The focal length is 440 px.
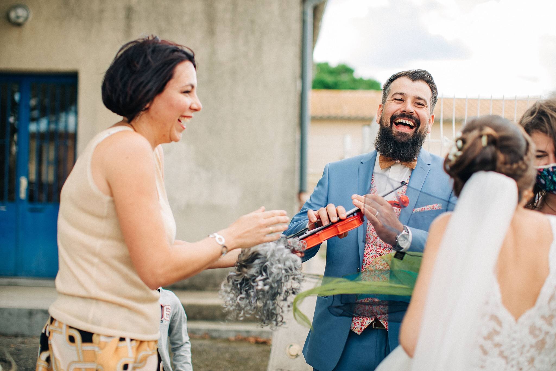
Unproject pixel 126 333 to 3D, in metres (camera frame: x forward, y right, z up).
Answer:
(1.63, -0.56, -0.55)

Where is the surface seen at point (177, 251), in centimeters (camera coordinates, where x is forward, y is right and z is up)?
(159, -36, -24)

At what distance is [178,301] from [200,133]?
325cm

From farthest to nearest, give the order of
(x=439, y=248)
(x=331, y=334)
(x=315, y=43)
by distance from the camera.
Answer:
(x=315, y=43) → (x=331, y=334) → (x=439, y=248)

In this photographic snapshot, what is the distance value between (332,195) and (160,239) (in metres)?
1.26

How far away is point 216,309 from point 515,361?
432 centimetres

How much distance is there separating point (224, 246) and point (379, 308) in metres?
0.72

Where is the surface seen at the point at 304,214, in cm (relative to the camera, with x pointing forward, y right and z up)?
(253, 15, -17)

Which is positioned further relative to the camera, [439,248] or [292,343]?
[292,343]

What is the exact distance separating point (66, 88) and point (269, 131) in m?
2.81

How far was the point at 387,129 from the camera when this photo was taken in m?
2.55

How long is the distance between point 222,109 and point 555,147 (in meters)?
4.31

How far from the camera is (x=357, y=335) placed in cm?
221

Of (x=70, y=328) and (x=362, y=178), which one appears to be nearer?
(x=70, y=328)

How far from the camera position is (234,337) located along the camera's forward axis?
5.31m

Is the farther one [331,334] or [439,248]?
[331,334]

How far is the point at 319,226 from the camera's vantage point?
213cm

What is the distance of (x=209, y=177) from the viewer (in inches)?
228

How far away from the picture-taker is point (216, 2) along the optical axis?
576cm

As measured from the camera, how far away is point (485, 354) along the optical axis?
150 centimetres

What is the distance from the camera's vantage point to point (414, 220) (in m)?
2.15

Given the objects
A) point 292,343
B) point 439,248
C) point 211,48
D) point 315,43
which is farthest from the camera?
point 315,43

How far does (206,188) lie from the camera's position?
19.0ft
